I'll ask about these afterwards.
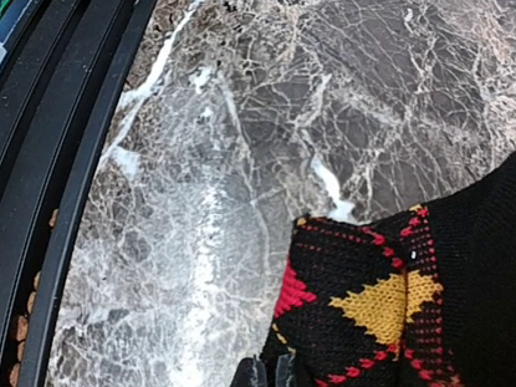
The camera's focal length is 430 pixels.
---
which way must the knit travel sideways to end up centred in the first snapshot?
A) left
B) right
A
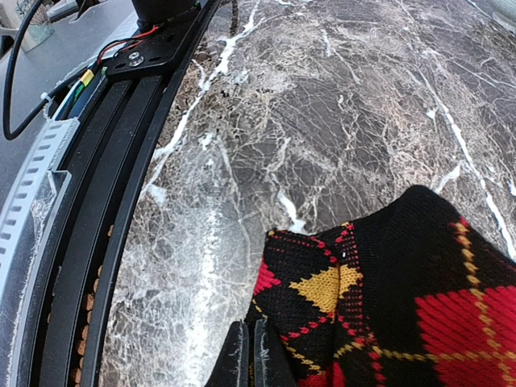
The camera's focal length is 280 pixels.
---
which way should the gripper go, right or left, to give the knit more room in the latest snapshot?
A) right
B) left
B
